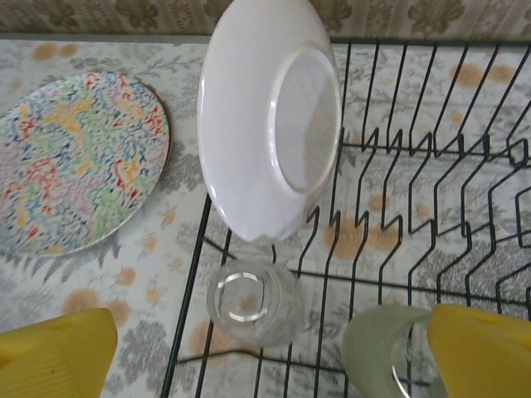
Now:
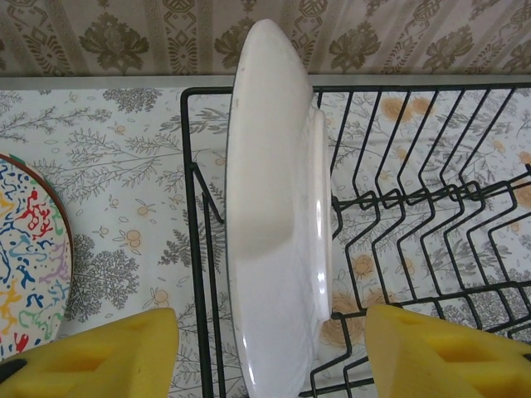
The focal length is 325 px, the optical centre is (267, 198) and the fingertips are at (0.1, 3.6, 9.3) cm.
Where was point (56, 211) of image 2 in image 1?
[165, 120]
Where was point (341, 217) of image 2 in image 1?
[371, 160]
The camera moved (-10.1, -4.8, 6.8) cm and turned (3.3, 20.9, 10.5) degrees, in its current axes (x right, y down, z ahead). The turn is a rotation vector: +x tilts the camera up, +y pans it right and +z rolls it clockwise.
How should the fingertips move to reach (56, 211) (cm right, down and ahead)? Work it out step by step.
In image 1: (165, 120)
Lens distortion: small
Corrected for the turn = (165, 120) rotated by (-3.3, -20.9, -10.5) degrees = (-2, 161)
Parallax in x = -2 - 56 = -58 px
Pixels from centre = -2 - 267 = -269 px
Depth = (focal length * move right - pixels from centre * move ahead) / parallax = (325 * (-10.1) - (-269) * 6.8) / (-58) = (-3282.5 - (-1829.2)) / (-58) = -1453.3 / (-58) = 25.1 cm
Right of the camera: about -16.6 cm
Down from the camera: about 1.0 cm
Offset = (right, down, depth) - fingertips = (-16.6, 1.0, 25.1) - (0.1, 3.6, 9.3) = (-16.7, -2.6, 15.8) cm
Between the fingers? no
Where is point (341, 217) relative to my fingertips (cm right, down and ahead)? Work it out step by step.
In image 1: (371, 160)
Lens distortion: small
Corrected for the turn = (371, 160) rotated by (-3.3, -20.9, -10.5) degrees = (243, 173)
Parallax in x = 243 - 341 = -98 px
Pixels from centre = 243 - 267 = -24 px
Depth = (focal length * move right - pixels from centre * move ahead) / parallax = (325 * (-10.1) - (-24) * 6.8) / (-98) = (-3282.5 - (-163.2)) / (-98) = -3119.3 / (-98) = 31.8 cm
Right of the camera = (x - centre x) * depth / focal length = (341 - 267) * 31.8 / 325 = 7.2 cm
Down from the camera = (y - centre y) * depth / focal length = (217 - 198) * 31.8 / 325 = 1.9 cm
Offset = (right, down, depth) - fingertips = (7.2, 1.9, 31.8) - (0.1, 3.6, 9.3) = (7.1, -1.7, 22.5) cm
Between the fingers? no
